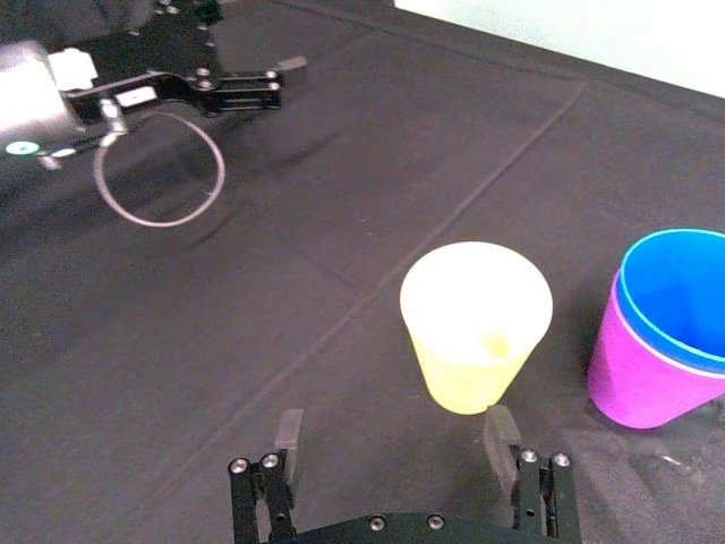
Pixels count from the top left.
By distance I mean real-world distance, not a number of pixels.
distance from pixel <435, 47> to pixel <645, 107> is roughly 227 mm
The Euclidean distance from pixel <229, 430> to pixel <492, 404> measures 150 mm.
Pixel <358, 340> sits 284 mm from the camera.
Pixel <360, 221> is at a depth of 347 mm.
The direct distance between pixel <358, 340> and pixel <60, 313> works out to 226 mm.
